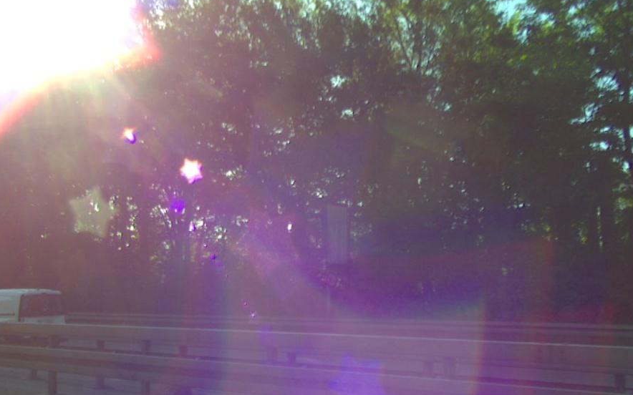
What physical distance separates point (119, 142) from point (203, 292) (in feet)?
22.7

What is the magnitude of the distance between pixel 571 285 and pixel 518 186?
3.23 meters

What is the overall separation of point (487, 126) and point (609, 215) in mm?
6645

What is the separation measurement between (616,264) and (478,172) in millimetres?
5416

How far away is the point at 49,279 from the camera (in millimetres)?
34438

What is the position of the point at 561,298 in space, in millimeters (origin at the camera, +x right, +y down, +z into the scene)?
(7085, 2915, 21797)

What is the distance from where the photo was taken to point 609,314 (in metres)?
22.6

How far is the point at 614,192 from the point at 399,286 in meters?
7.01

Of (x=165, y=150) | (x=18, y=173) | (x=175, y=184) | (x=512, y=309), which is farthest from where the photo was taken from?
(x=18, y=173)

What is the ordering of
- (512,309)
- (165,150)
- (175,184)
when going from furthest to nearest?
(175,184) → (165,150) → (512,309)

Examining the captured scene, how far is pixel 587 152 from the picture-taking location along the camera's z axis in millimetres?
22053

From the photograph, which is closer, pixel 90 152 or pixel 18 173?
pixel 90 152

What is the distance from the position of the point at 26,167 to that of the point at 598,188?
22.9 metres

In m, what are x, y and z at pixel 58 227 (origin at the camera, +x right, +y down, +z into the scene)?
(-13.29, 1.41, 35.64)

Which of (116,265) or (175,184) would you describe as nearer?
(175,184)

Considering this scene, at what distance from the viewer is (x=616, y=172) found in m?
22.2

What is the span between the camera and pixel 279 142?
31228mm

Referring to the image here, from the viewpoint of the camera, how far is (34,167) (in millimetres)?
30261

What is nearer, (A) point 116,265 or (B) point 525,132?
(B) point 525,132

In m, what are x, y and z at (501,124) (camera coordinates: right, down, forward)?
(5.49, -2.06, 22.77)

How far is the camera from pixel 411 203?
24.5 m

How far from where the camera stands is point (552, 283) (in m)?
21.5

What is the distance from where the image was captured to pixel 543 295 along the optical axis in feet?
71.0
